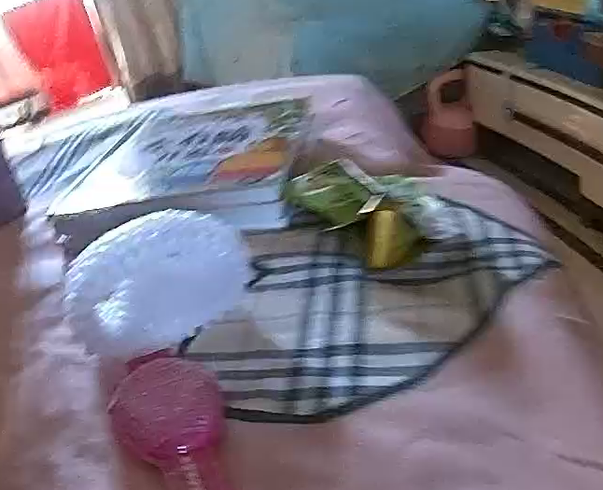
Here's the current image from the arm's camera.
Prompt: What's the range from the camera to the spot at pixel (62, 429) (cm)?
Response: Around 21.9 cm

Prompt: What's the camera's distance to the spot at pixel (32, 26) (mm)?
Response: Around 3181 mm

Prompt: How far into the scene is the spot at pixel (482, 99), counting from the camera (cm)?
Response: Around 154.9 cm

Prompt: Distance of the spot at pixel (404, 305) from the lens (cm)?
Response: Around 25.7 cm

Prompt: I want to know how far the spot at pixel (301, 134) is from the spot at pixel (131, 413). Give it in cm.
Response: Around 25.7 cm

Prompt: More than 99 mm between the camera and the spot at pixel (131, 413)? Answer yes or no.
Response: Yes

